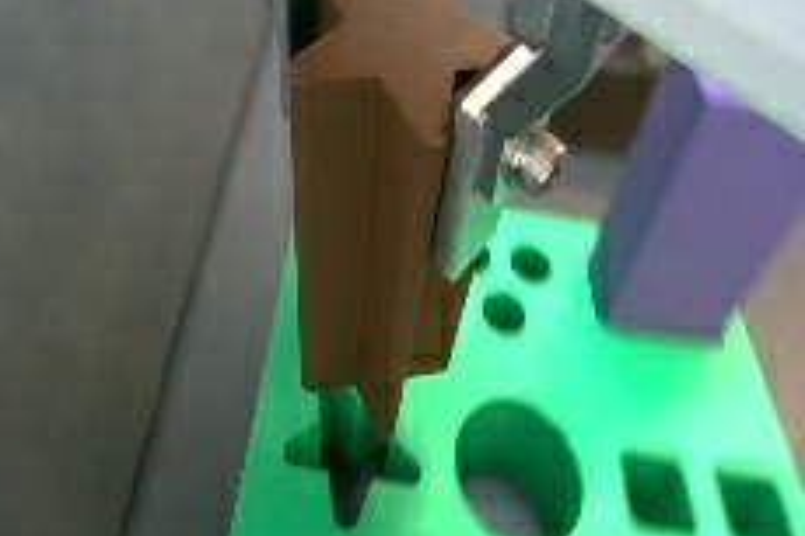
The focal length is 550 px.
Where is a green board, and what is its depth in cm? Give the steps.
Pixel: (579, 516)
Endpoints: (246, 464), (792, 464)
Span in pixels = 792 - 246 = 546 px
Real span ~ 23.2 cm
Distance from the camera = focal length * real span / span in pixels = 550 * 23.2 / 546 = 23.4 cm
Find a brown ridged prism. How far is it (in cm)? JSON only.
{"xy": [372, 117], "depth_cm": 12.4}
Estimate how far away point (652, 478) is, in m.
0.240
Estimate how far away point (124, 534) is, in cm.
25.7
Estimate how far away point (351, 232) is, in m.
0.144
